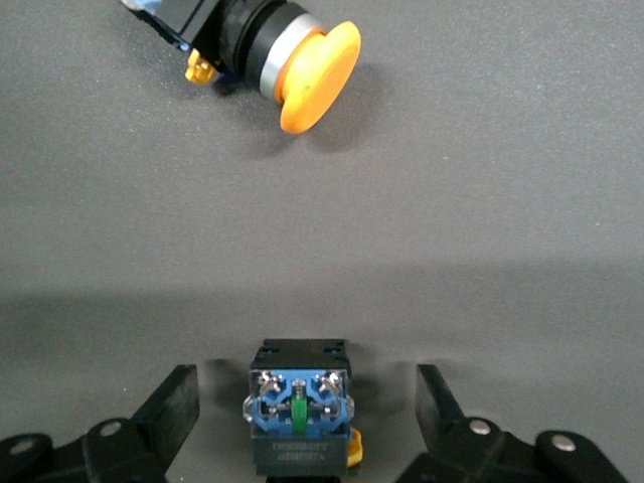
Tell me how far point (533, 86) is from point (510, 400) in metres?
0.124

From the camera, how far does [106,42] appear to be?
0.143 meters

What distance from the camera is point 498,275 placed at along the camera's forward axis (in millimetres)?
153

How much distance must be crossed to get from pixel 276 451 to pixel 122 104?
0.137 metres

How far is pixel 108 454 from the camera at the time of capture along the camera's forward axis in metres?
0.098

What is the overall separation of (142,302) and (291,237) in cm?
6.5

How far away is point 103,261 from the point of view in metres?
0.153

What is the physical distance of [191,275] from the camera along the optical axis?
15.3cm

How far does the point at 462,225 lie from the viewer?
0.150 m

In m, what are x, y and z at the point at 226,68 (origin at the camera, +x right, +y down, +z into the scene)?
(-0.036, -0.065, 0.144)

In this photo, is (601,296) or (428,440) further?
(601,296)

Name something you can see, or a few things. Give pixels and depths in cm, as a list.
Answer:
- black-bodied button (299, 419): 12.8 cm

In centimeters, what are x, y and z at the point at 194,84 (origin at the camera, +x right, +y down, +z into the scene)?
(-4.9, -5.9, 14.5)

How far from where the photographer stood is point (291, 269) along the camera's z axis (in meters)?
0.153

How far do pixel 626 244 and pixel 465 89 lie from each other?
87mm

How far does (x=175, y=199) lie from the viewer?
15.0 centimetres

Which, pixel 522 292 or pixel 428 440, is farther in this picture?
pixel 522 292
